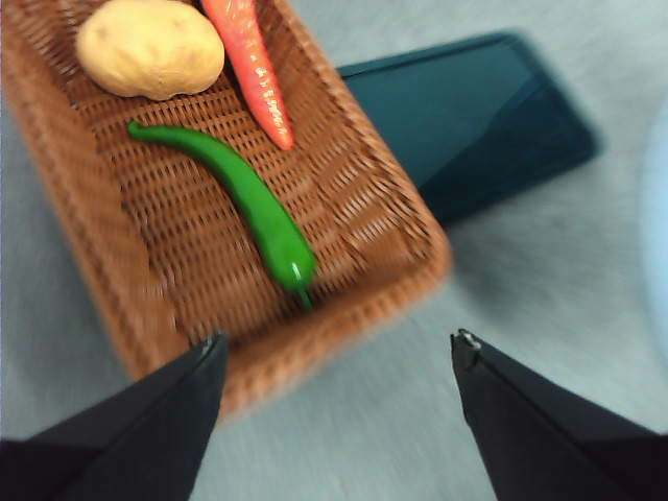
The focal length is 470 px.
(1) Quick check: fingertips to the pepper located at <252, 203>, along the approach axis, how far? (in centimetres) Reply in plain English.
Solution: To be level with the pepper located at <252, 203>, the gripper must still advance 19 centimetres.
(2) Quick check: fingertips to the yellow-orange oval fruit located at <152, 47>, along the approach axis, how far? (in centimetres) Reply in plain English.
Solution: To be level with the yellow-orange oval fruit located at <152, 47>, the gripper must still advance 22 centimetres.
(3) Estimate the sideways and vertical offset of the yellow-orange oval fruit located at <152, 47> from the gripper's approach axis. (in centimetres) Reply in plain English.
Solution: Aligning the claw with the yellow-orange oval fruit located at <152, 47> in the gripper frame takes 12 centimetres left and 9 centimetres up.
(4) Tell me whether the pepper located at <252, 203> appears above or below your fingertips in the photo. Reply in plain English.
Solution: In the photo, the pepper located at <252, 203> is above the fingertips.
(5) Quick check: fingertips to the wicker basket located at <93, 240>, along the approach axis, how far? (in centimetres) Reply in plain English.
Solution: To be level with the wicker basket located at <93, 240>, the gripper must still advance 12 centimetres.
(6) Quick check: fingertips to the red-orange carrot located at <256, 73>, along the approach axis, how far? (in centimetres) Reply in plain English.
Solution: To be level with the red-orange carrot located at <256, 73>, the gripper must still advance 25 centimetres.
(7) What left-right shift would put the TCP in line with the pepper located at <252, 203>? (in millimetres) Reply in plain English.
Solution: Measured sideways from the fingers, the position of the pepper located at <252, 203> is 59 millimetres left.
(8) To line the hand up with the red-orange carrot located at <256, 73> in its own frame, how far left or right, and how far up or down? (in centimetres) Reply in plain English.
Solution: The alignment correction needed for the red-orange carrot located at <256, 73> in the end effector's frame is 6 centimetres left and 7 centimetres up.
